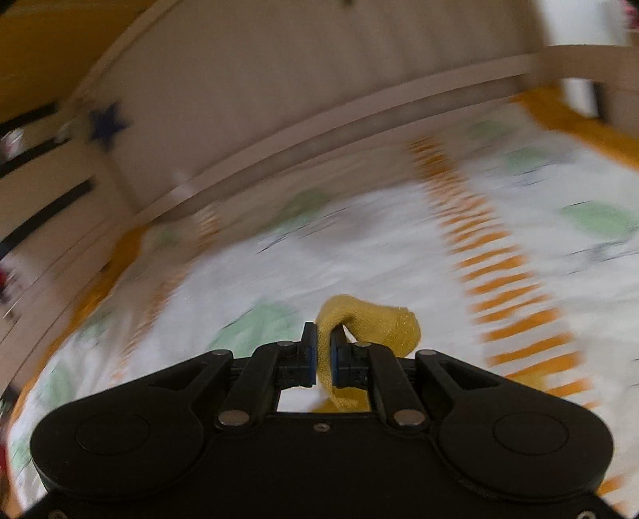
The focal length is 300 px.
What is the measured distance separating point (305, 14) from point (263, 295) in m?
0.92

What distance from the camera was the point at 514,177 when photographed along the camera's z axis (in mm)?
490

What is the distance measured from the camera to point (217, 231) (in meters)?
1.07

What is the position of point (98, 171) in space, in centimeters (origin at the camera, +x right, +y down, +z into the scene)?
(-105.9, -42.9, 105.1)

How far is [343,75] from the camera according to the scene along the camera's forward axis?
33.87 inches

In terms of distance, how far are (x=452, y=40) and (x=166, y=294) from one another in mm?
1245

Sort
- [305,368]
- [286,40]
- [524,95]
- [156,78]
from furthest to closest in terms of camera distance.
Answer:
1. [156,78]
2. [286,40]
3. [524,95]
4. [305,368]

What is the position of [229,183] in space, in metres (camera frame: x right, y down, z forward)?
(-0.378, -0.319, 1.119)

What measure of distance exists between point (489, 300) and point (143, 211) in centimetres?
139.7

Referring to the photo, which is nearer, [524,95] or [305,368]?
[305,368]

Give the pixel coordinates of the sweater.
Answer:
(380, 323)

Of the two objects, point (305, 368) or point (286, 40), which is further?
point (286, 40)

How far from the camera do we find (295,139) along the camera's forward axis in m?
0.97

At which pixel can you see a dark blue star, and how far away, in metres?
(108, 124), 0.976 metres

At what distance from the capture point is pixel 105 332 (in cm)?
68.5

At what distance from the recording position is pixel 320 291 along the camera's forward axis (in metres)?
0.51

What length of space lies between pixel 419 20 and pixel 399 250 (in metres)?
0.82

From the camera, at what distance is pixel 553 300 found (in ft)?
0.90

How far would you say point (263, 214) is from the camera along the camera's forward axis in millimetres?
987
